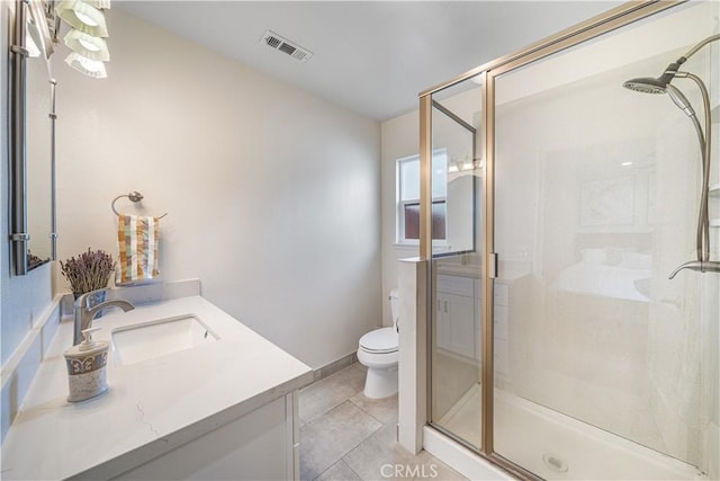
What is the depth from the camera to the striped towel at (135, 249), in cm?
146.5
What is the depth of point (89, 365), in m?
0.673
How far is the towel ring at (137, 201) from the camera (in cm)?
151.2
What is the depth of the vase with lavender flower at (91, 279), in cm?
128.1
